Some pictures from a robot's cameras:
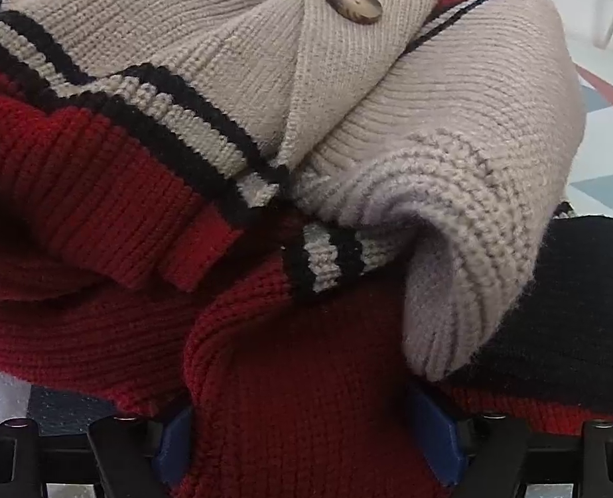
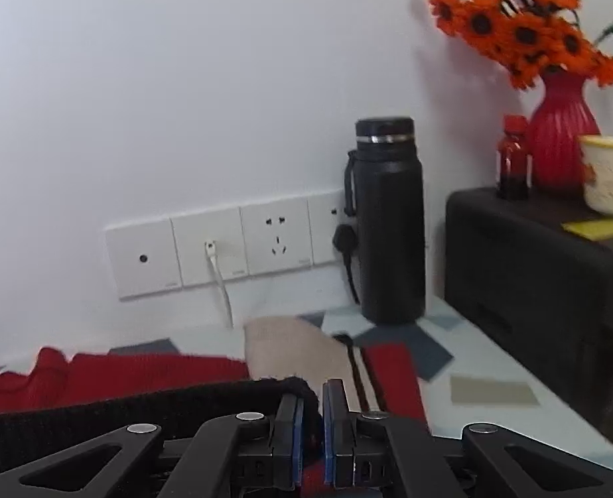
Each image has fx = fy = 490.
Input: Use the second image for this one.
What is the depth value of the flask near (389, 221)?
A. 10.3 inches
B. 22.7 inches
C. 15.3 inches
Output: B
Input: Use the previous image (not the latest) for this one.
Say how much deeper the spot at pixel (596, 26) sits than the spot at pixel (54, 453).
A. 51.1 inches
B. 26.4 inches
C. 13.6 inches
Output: C
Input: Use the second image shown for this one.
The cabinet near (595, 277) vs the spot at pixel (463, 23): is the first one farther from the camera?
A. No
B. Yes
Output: A
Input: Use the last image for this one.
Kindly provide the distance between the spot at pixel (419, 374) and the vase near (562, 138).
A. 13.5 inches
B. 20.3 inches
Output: A
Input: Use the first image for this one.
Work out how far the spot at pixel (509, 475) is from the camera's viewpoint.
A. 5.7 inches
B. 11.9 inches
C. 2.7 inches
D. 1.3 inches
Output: C
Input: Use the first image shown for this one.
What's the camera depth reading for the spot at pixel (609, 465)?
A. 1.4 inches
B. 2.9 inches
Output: B
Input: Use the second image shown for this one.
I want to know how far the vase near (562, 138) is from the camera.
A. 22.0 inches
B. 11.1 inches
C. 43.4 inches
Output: A
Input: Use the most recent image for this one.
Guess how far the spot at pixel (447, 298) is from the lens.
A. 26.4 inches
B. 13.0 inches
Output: A
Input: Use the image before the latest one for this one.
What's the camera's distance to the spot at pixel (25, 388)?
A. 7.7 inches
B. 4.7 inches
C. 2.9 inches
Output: A
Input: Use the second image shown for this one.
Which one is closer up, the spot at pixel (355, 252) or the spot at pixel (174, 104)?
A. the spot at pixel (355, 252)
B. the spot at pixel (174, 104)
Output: B
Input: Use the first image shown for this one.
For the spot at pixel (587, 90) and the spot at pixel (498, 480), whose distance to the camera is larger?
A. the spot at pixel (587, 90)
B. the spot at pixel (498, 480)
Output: A
